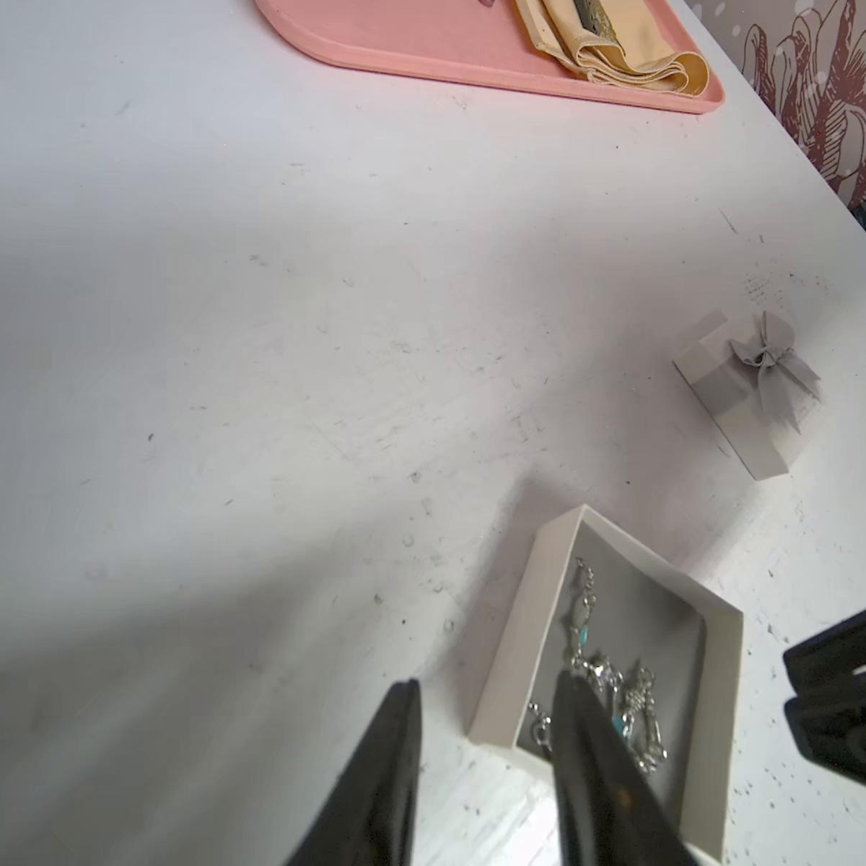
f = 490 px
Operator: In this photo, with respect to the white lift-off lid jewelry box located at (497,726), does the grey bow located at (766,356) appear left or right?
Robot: Right
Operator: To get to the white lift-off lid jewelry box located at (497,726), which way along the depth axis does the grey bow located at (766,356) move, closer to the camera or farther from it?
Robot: Closer
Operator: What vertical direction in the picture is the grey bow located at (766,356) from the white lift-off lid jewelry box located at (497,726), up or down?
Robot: Up
